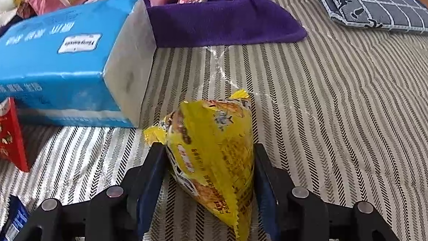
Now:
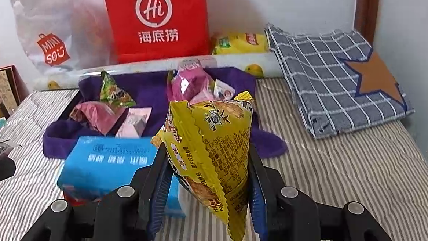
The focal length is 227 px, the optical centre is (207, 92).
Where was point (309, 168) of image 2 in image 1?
[343, 64]
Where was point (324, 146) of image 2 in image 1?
[358, 39]
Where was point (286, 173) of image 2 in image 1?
[308, 68]
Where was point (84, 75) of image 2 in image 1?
out of view
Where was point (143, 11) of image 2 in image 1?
out of view
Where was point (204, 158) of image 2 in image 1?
moved
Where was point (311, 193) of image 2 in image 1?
[353, 100]
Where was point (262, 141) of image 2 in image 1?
[269, 15]
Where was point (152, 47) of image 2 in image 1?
out of view
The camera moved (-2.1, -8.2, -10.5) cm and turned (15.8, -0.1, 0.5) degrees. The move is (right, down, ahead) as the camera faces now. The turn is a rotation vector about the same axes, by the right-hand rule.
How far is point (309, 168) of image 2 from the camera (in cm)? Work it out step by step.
In image 1: (343, 64)
Lens distortion: too large to triangulate
Depth ≈ 27.5 cm
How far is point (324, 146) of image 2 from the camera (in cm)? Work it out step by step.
In image 1: (358, 39)
Lens distortion: too large to triangulate
Depth ≈ 30.4 cm
